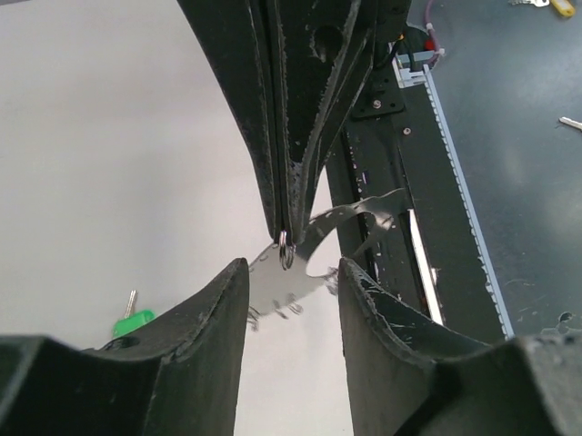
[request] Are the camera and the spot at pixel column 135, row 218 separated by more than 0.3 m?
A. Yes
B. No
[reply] A. Yes
